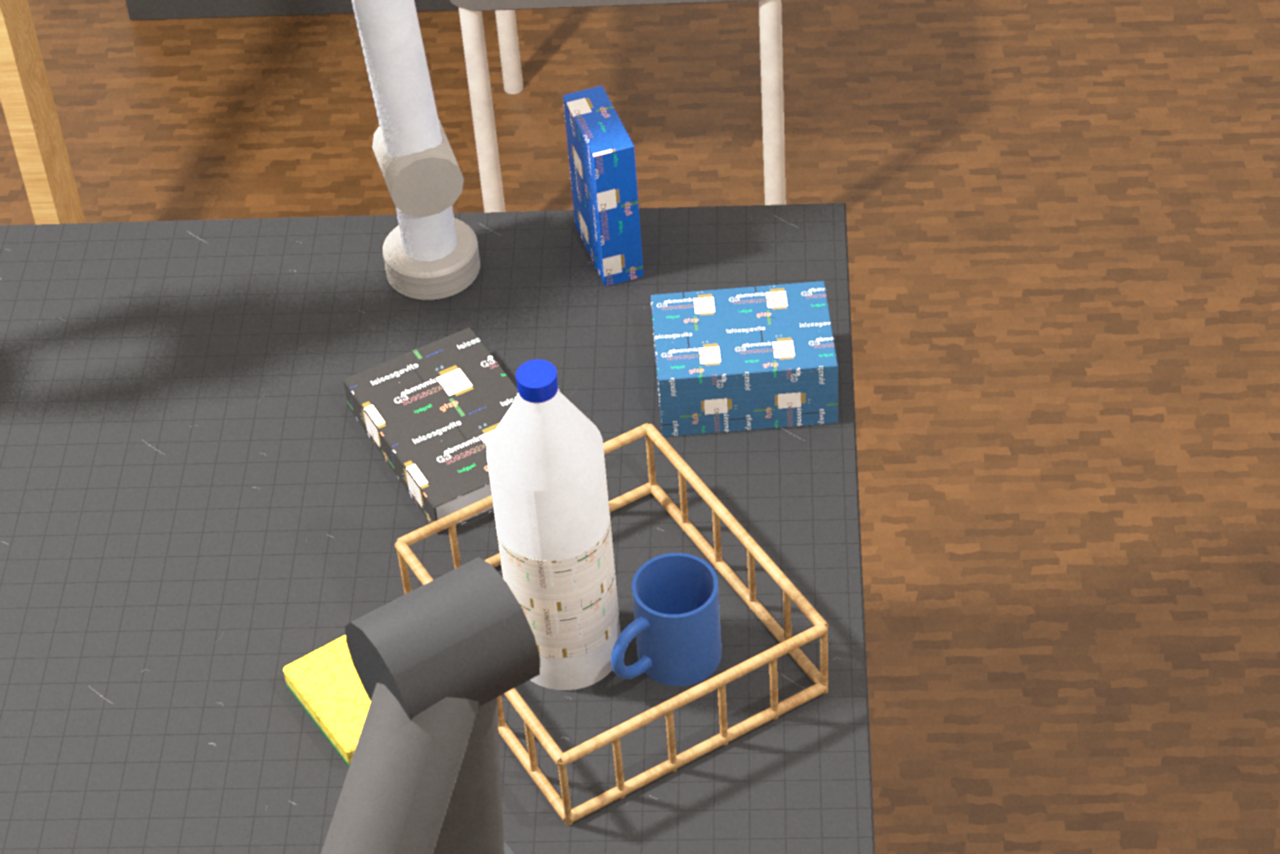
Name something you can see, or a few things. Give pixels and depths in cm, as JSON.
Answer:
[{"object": "box", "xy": [603, 185], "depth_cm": 243.1}, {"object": "bottle", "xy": [556, 529], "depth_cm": 204.4}]

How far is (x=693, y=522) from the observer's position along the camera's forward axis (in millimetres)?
2299

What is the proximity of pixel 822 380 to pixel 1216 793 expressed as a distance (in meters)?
0.964

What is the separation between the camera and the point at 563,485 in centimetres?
201.4

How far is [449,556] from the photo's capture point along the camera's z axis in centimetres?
228.7

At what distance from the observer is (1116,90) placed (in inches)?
154.53

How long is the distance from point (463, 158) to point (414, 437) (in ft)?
5.272

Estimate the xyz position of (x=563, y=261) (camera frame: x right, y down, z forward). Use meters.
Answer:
(-0.072, -0.155, 2.544)

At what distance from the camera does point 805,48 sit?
13.241ft

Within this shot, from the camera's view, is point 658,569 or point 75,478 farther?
point 75,478

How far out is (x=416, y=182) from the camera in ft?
7.939

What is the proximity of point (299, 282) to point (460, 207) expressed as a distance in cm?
129.1

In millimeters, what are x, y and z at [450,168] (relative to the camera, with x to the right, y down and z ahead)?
(-169, -231, 2421)

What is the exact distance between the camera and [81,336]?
2.508m

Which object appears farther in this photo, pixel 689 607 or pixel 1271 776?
pixel 1271 776

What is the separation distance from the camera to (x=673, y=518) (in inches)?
90.49

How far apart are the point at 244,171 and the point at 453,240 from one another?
1.467 metres

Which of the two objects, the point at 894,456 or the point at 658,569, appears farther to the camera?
the point at 894,456
